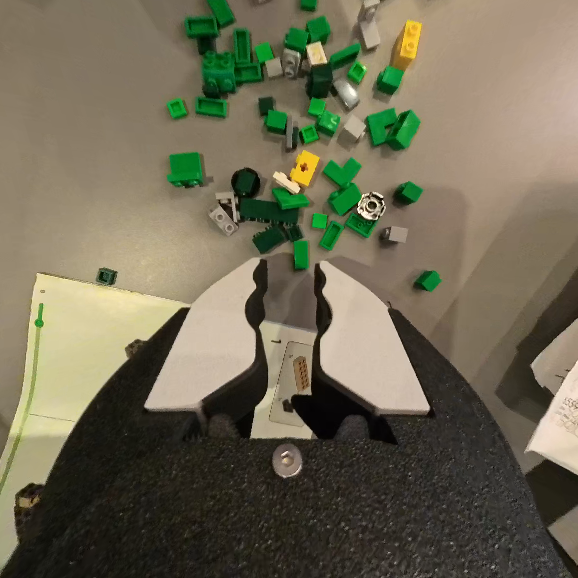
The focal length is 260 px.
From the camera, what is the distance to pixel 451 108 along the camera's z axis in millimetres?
143

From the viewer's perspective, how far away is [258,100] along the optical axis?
134mm

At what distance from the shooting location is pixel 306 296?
6.17 inches

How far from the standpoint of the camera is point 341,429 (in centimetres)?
5.9

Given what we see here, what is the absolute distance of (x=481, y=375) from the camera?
0.170 meters

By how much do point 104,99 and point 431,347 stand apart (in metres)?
0.193

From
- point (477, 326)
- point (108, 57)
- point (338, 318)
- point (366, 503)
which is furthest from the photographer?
point (477, 326)

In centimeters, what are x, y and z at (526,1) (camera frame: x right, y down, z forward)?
(12.9, -15.7, 13.6)

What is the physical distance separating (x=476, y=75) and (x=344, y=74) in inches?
2.95

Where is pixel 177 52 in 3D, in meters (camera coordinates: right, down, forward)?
(-0.059, -0.124, 0.132)

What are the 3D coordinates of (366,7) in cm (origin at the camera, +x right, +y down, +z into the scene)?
(3.8, -13.8, 12.2)

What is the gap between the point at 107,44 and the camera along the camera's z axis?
0.427 ft

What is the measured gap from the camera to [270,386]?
0.538ft

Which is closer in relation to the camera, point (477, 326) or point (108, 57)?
point (108, 57)

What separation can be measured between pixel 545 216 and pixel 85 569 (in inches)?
9.28

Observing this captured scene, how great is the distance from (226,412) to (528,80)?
8.92 inches

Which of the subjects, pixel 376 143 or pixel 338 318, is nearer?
pixel 338 318

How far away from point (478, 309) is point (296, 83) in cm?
17.2

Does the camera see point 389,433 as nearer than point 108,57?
Yes

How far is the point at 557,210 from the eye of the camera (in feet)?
0.508

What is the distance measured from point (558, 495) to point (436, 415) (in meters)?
0.232

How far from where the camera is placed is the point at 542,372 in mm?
152

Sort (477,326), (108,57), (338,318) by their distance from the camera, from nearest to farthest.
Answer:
(338,318) → (108,57) → (477,326)
